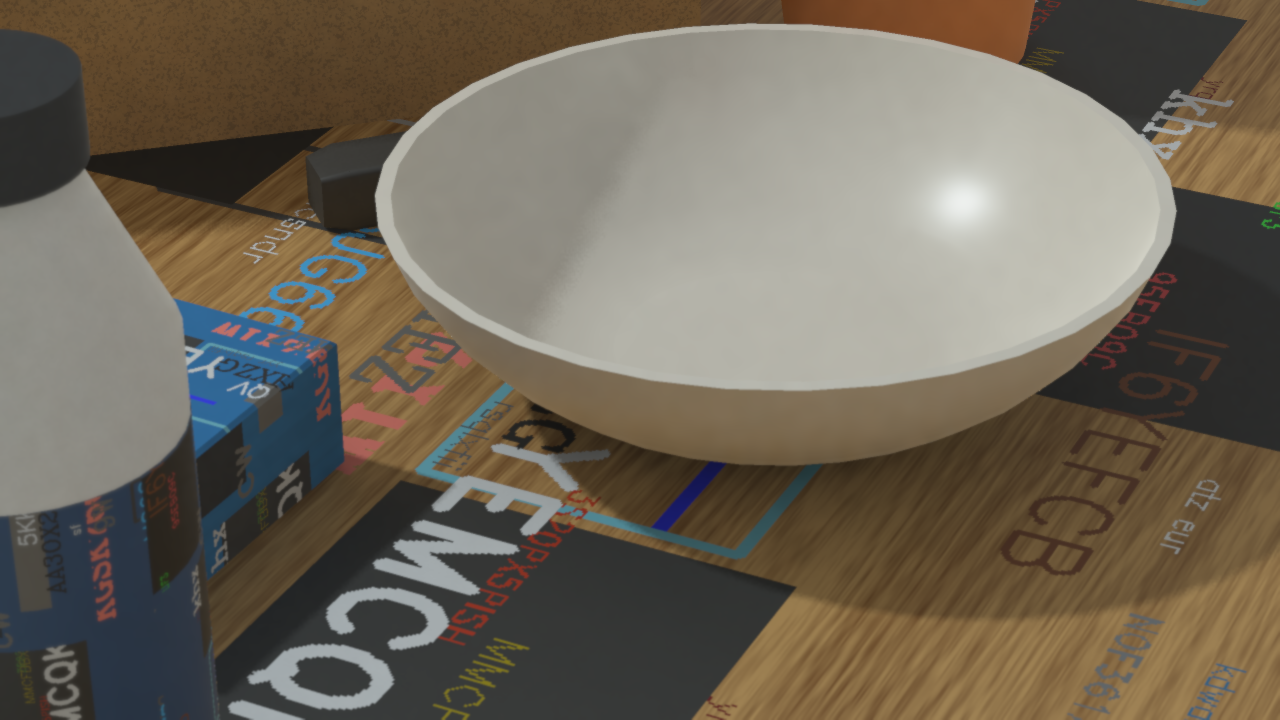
Where along the depth axis is the spot at (642, 380), counting from the camera? Tell me briefly. -> Maybe 0.541 metres.
If I'm looking through this camera, how far away is the bowl located at (774, 236)? Tell me briefly. -> The bowl located at (774, 236) sits about 0.657 metres away.
Distance from camera to the spot at (283, 265) minus distance to the spot at (532, 369): what is it? Tell me briefly. -> It's 0.105 metres farther away.
distance from the spot at (283, 265) to the bowl located at (774, 236)? Tell me briefly. -> My estimate is 0.103 metres.
